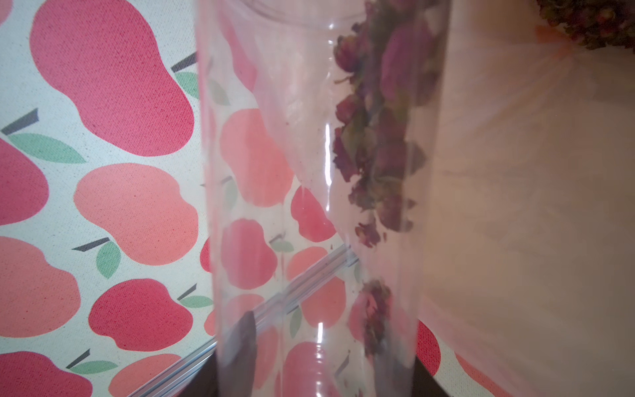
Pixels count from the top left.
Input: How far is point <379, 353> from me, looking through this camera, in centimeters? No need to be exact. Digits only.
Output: 8
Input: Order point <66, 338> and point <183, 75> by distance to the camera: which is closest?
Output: point <183, 75>
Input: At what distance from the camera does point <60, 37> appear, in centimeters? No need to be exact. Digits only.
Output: 26
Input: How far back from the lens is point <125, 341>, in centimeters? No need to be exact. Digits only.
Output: 44
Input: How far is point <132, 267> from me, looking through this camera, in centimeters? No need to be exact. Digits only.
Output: 39
